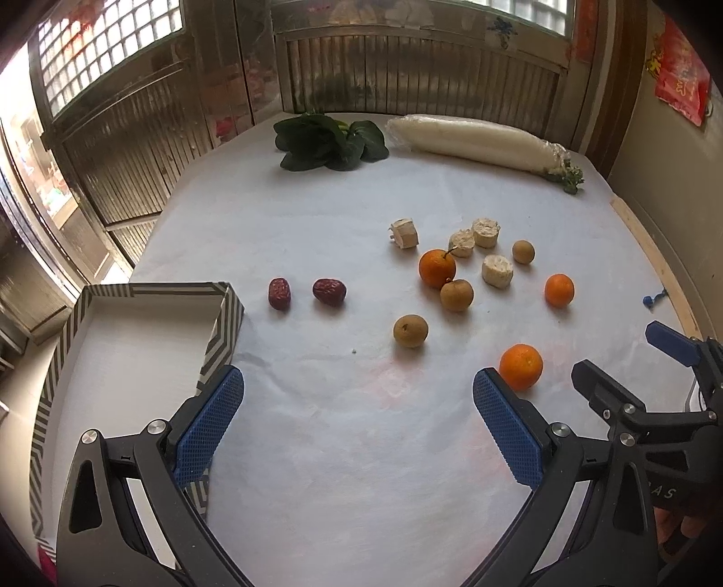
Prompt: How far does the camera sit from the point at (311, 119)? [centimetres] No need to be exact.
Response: 33 centimetres

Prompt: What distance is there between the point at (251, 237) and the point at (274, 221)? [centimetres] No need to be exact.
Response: 3 centimetres

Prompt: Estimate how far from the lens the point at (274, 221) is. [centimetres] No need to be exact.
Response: 30 centimetres

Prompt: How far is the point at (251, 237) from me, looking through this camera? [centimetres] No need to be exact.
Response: 28 centimetres

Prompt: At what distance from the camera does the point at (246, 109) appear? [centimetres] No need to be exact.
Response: 48 centimetres

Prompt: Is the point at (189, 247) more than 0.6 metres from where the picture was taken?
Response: no

